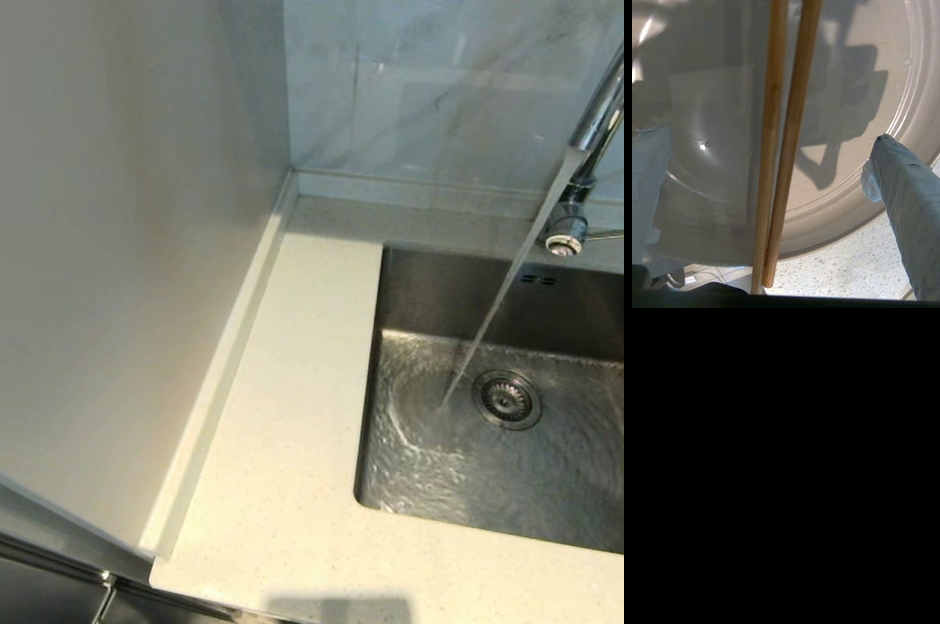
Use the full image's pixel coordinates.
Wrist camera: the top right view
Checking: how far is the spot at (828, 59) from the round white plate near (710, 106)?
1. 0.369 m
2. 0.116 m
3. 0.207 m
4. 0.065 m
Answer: 4. 0.065 m
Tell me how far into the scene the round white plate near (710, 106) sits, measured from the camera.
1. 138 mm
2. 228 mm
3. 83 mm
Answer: 1. 138 mm
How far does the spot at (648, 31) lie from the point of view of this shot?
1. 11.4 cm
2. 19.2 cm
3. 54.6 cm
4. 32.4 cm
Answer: 1. 11.4 cm
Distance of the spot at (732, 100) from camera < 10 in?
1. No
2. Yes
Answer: 2. Yes
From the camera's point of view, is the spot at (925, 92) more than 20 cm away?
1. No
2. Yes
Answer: 1. No
